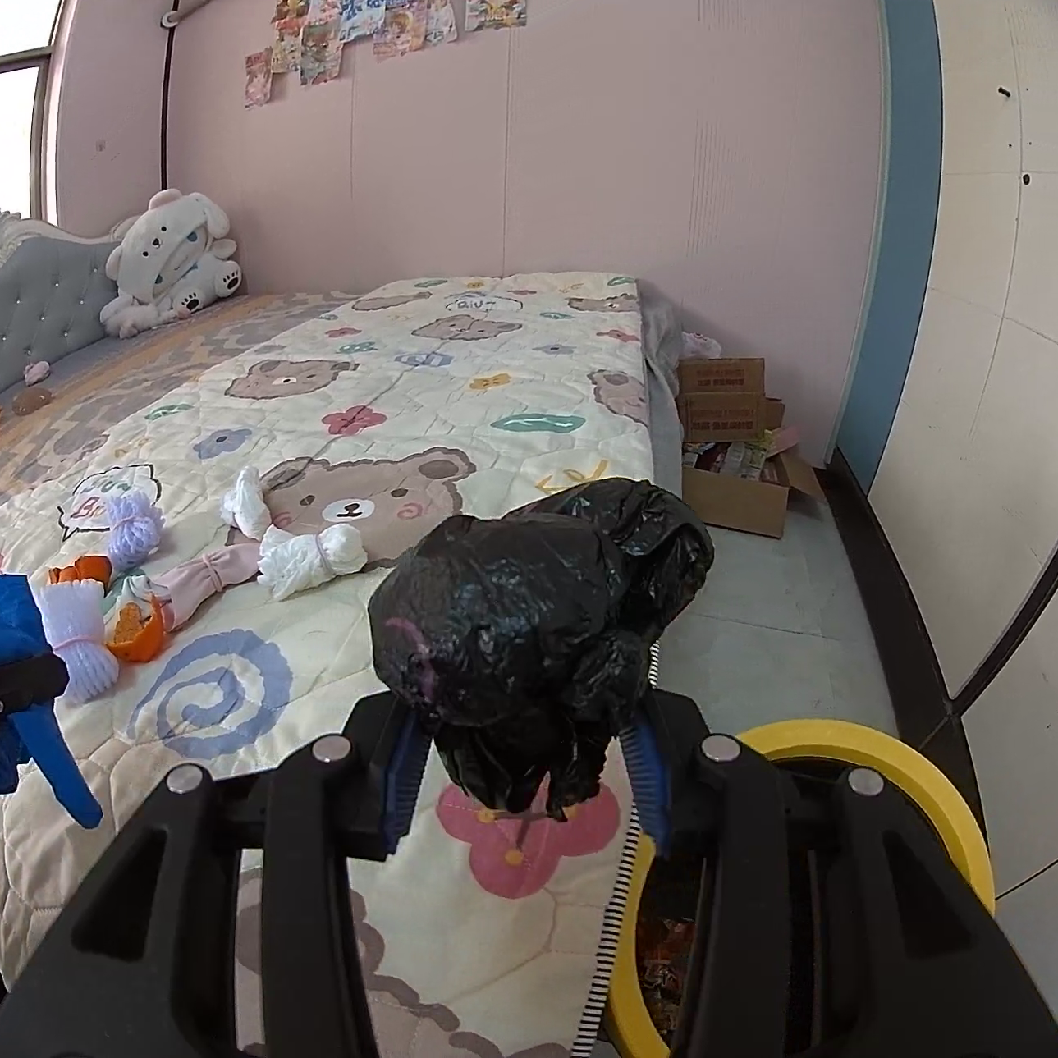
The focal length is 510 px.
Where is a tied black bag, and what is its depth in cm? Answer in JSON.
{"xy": [513, 629], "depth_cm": 7.9}
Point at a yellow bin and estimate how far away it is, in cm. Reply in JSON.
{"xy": [822, 741], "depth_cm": 27.1}
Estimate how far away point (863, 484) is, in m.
1.262
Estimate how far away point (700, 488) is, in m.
1.387
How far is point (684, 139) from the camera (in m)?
1.144
